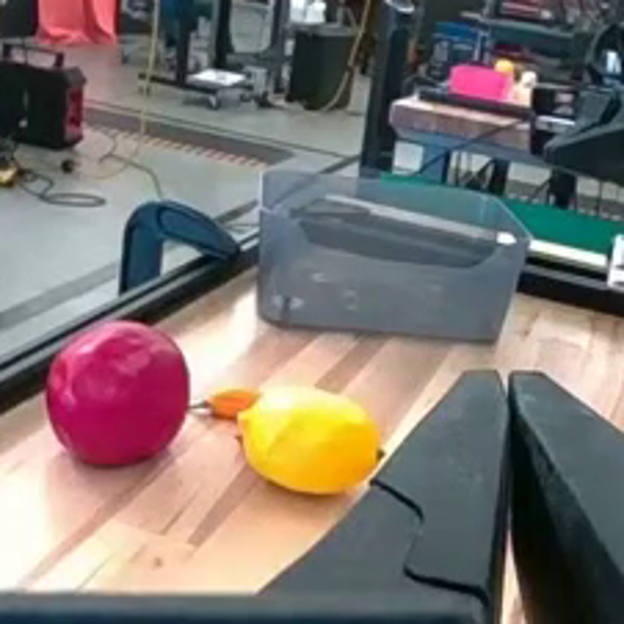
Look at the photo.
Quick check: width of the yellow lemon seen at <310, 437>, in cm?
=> Approx. 6.5 centimeters.
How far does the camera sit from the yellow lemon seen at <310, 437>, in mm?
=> Approx. 418 millimeters.
